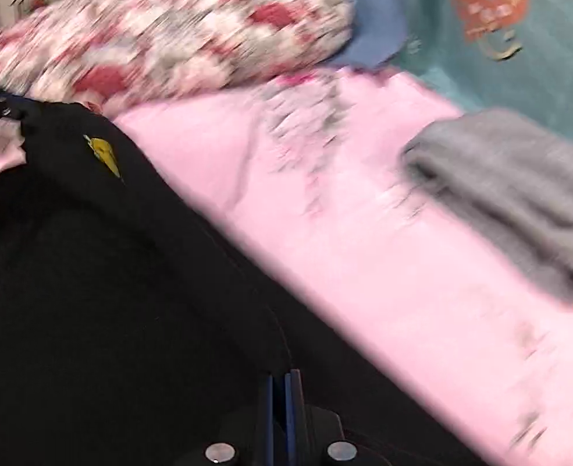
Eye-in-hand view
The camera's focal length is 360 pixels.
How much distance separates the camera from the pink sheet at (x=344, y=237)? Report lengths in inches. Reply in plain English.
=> The depth is 12.3 inches.
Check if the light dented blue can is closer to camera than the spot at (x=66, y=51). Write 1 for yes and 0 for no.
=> The camera can't see the light dented blue can from here.
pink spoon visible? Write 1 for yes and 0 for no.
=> 0
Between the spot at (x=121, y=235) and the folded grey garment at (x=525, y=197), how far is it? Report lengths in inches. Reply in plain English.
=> That's roughly 13.9 inches.
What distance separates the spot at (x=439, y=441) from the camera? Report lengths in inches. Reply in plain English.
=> Somewhere near 7.1 inches.
